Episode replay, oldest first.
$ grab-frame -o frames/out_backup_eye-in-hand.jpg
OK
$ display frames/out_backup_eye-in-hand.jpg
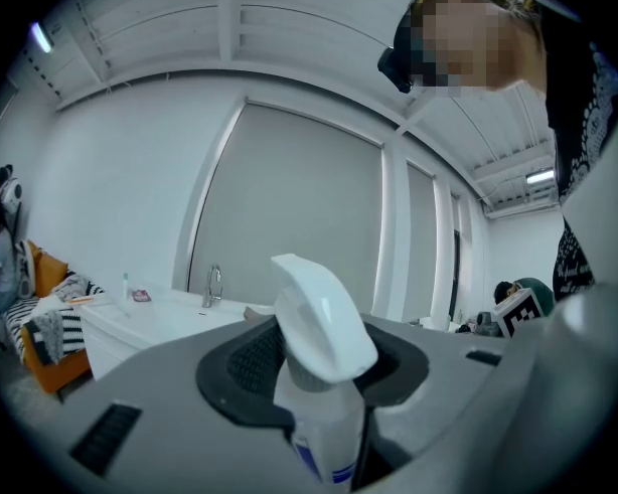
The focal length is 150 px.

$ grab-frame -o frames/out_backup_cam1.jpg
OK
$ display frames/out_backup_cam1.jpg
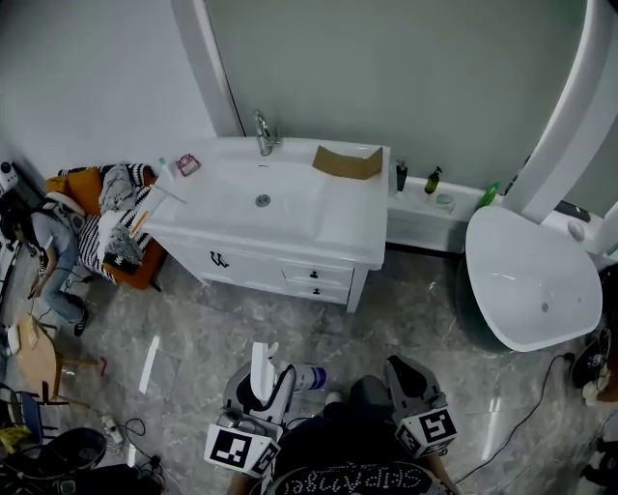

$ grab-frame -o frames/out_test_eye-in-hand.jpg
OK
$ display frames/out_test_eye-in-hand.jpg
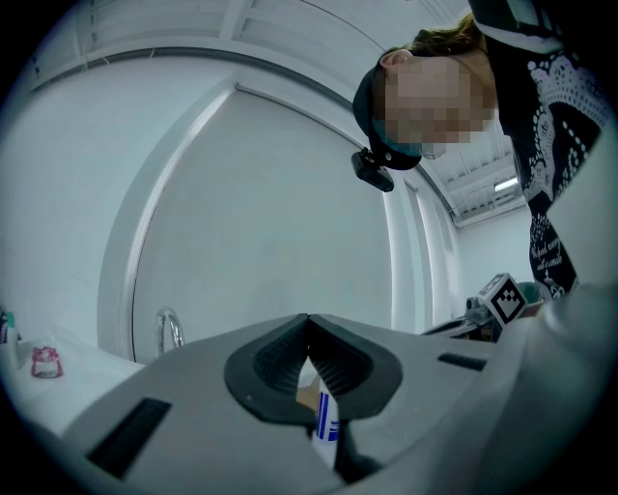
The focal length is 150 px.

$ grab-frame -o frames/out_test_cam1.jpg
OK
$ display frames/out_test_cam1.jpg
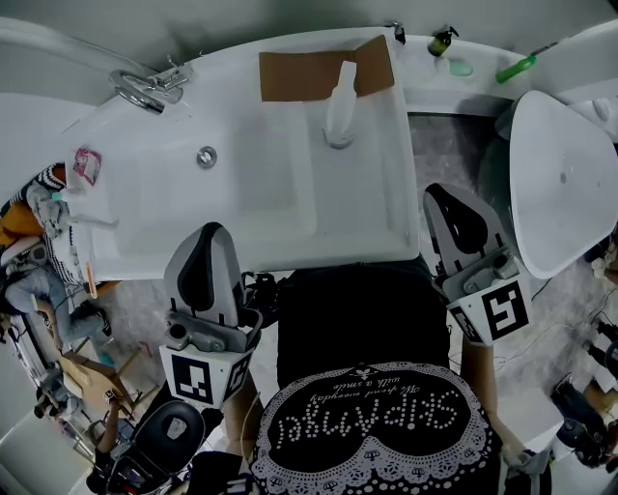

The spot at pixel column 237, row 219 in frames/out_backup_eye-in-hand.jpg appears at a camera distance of 1.07 metres.
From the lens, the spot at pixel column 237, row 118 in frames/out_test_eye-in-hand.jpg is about 0.73 metres away.
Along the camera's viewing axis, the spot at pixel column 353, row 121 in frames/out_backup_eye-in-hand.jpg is 1.33 metres out.
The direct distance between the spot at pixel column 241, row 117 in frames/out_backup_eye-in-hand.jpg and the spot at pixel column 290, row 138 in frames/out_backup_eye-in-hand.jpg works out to 0.53 metres.
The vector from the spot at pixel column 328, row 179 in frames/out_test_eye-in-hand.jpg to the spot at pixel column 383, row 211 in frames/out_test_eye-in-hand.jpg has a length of 0.66 metres.
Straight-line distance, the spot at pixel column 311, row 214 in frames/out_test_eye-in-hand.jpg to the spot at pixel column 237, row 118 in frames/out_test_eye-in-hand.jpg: 0.85 metres.
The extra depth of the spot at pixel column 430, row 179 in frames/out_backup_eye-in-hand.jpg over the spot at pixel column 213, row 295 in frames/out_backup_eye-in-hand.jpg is 1.06 metres.
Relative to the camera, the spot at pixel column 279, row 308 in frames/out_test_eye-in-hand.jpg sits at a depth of 0.63 metres.
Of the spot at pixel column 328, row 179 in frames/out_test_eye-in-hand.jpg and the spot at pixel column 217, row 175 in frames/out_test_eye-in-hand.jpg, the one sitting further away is the spot at pixel column 328, row 179 in frames/out_test_eye-in-hand.jpg.
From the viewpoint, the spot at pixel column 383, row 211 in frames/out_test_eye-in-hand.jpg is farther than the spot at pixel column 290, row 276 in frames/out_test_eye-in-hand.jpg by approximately 0.60 metres.
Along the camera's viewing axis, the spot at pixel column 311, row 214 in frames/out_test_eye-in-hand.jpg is 0.84 metres out.
